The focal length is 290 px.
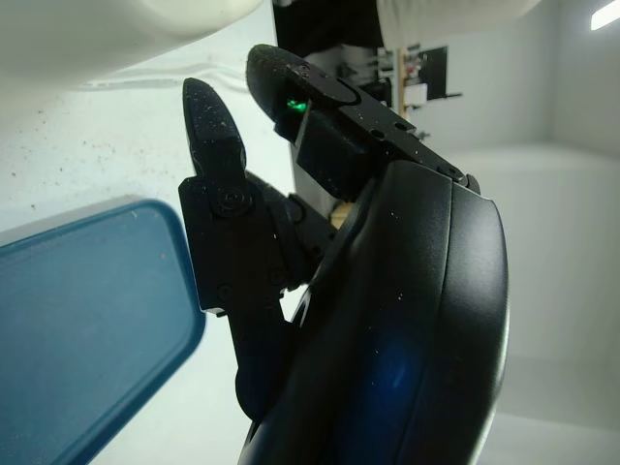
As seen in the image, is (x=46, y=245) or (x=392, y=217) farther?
(x=46, y=245)

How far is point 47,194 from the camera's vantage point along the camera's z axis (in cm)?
19.0

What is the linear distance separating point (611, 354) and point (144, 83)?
4.390 meters

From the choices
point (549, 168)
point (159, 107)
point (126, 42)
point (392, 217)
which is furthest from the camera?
point (549, 168)

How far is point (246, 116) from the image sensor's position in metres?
0.396

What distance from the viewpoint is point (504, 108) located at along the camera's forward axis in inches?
121.95

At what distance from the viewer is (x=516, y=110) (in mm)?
3064

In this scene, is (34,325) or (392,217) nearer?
(392,217)

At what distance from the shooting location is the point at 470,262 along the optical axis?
2.50 inches

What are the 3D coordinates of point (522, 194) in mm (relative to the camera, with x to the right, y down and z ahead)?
(2115, -315, 2745)

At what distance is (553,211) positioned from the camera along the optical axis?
2691mm

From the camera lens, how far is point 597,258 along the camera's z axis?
8.693 feet

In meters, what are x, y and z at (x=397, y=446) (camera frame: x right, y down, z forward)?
(0.016, 0.036, 0.047)

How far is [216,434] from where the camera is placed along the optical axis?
36.5cm

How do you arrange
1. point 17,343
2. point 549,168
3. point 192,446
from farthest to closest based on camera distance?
1. point 549,168
2. point 192,446
3. point 17,343

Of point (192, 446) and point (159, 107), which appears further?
point (192, 446)

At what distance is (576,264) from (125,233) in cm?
374.8

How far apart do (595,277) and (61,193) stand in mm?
3909

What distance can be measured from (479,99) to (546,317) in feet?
7.836

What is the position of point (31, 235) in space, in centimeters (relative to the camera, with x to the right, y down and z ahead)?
(-17.0, 0.5, 18.1)

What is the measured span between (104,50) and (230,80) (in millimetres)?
289

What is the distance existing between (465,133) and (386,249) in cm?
387.3

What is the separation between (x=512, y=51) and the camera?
9.575 ft
